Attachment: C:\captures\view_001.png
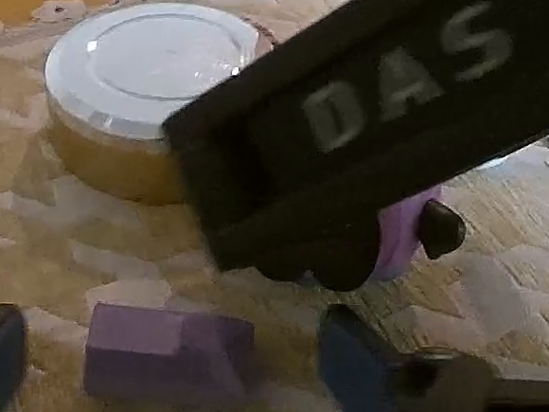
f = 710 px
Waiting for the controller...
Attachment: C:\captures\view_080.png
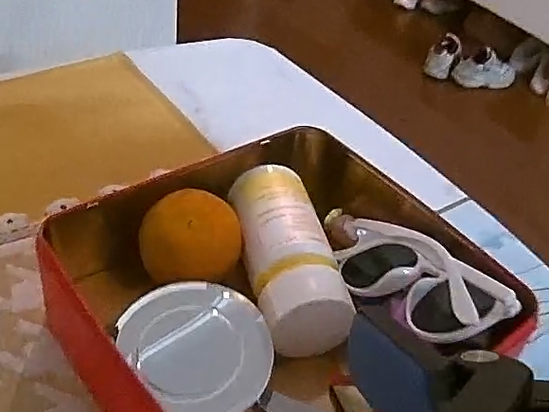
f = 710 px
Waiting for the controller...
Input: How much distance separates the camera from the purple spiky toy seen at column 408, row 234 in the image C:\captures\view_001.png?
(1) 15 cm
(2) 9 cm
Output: (1)
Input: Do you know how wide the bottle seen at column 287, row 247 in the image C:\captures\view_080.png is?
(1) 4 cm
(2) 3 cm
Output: (1)
